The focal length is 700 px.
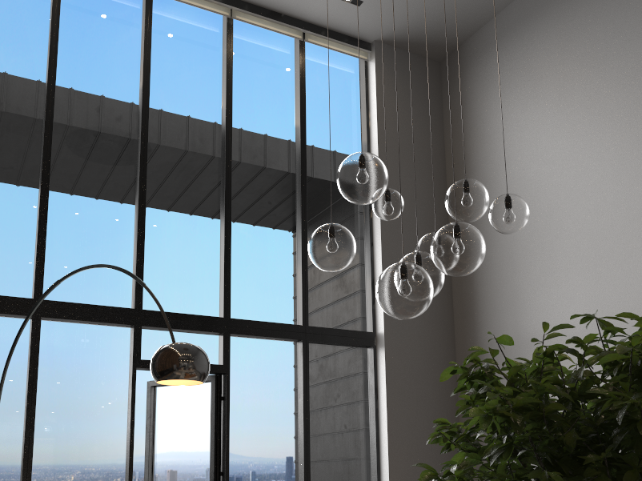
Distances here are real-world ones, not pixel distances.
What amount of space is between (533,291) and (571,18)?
2.65 metres

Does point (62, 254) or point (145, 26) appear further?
point (145, 26)

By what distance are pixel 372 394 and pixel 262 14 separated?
423 cm

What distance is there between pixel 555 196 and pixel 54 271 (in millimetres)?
4709

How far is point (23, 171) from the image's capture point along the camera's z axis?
640cm

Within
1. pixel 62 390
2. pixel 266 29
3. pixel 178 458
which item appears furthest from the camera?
pixel 266 29

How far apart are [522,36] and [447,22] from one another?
0.93m

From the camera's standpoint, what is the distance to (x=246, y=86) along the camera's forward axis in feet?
25.7

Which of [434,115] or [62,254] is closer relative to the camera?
[62,254]

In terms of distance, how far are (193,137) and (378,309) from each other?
262 centimetres

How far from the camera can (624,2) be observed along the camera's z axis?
6562 millimetres

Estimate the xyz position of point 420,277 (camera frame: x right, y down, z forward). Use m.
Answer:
(0.40, 0.15, 2.79)

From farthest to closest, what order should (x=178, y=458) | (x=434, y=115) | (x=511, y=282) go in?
(x=434, y=115)
(x=511, y=282)
(x=178, y=458)

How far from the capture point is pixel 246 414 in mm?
6675

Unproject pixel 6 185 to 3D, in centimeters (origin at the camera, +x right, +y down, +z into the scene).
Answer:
(-275, -47, 629)

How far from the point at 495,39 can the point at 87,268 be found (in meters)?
5.50

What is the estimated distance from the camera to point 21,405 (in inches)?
227

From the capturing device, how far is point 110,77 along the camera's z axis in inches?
279

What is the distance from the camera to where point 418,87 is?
8679 millimetres

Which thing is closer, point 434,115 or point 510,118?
point 510,118

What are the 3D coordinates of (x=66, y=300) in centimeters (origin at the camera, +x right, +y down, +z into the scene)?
(-226, 53, 621)

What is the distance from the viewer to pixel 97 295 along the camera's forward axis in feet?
20.8

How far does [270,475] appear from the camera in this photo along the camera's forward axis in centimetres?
659
